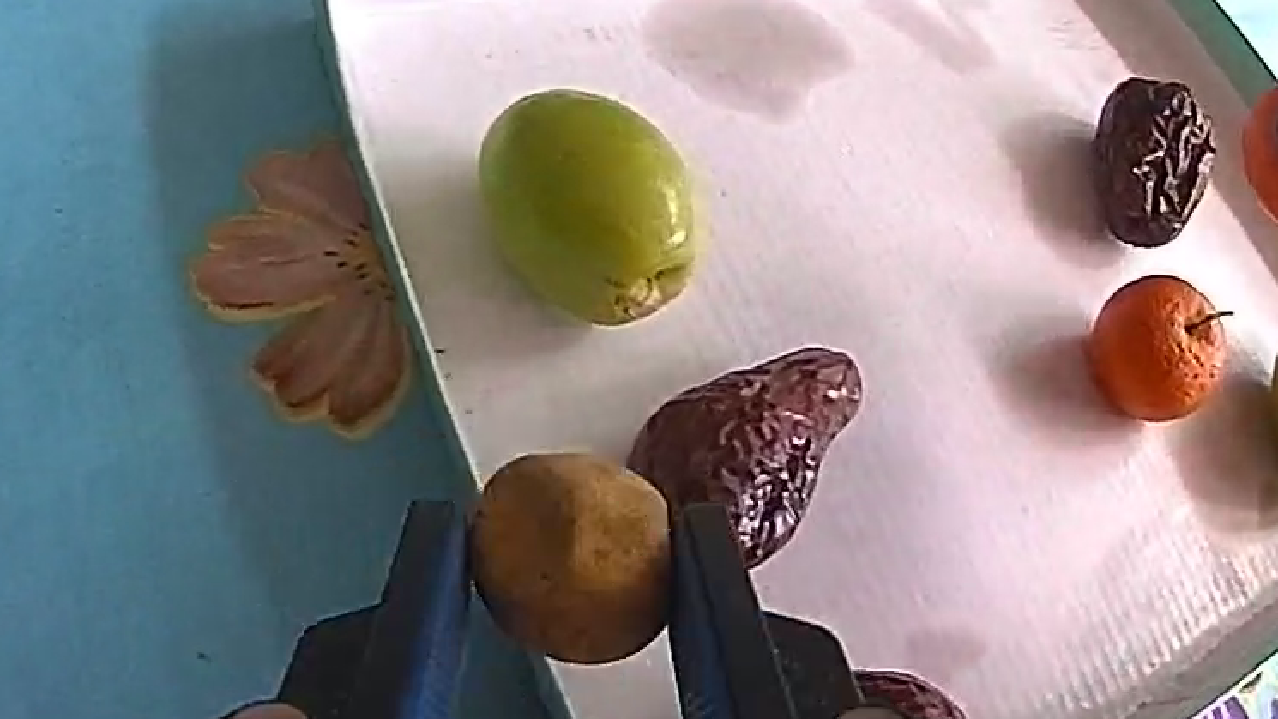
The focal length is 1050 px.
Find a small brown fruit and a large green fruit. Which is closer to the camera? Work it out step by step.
Small brown fruit: pixel (573, 558), depth ≈ 11.1 cm
Large green fruit: pixel (585, 206), depth ≈ 19.4 cm
Comparison: 11.1 < 19.4
Closer to the camera: small brown fruit
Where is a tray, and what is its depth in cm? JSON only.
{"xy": [973, 119], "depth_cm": 28.2}
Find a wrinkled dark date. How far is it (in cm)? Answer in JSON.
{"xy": [762, 447], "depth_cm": 17.5}
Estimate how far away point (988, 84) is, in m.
0.292
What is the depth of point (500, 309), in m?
0.215
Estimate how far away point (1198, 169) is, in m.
0.257
